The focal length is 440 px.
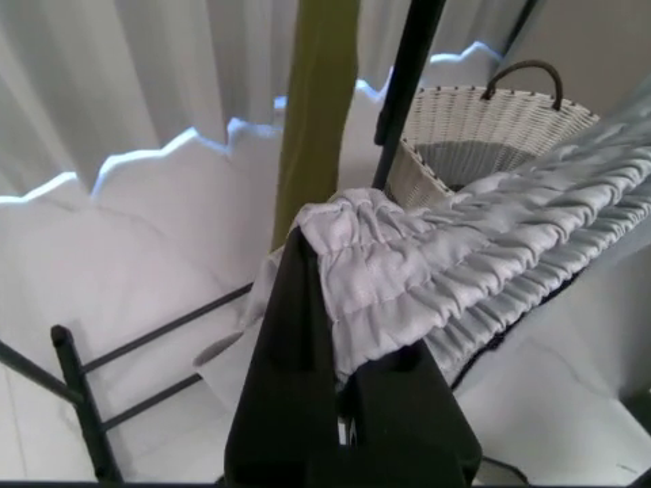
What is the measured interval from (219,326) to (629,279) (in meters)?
1.111

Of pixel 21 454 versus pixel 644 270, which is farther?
pixel 644 270

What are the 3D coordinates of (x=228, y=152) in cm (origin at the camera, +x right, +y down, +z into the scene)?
(-31.2, -29.3, 139.0)

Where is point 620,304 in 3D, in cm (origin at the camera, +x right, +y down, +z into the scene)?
(77.1, 15.9, 121.5)

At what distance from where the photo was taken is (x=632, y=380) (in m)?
1.098

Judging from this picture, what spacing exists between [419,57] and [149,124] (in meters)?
0.886

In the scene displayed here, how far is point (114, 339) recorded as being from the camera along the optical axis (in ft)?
3.328

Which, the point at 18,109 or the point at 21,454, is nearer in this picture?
the point at 21,454

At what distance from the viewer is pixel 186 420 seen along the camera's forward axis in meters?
0.933

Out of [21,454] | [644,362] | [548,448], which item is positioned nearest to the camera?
[21,454]

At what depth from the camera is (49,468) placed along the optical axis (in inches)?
33.38

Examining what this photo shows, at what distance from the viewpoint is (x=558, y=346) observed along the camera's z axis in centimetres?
112.8

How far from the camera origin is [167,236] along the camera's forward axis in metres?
1.192

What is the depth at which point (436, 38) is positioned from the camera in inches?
63.34

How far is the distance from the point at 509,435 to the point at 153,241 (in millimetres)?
990

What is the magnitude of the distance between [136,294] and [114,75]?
57.3cm

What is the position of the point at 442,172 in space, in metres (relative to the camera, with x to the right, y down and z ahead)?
(0.286, -0.175, 1.111)

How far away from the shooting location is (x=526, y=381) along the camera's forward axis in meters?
1.067

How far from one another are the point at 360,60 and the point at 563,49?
0.642 m

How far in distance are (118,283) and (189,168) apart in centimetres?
43.0

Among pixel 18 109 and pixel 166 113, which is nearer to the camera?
pixel 18 109

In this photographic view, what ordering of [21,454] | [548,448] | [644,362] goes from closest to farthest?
1. [21,454]
2. [548,448]
3. [644,362]

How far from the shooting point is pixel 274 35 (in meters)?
1.208
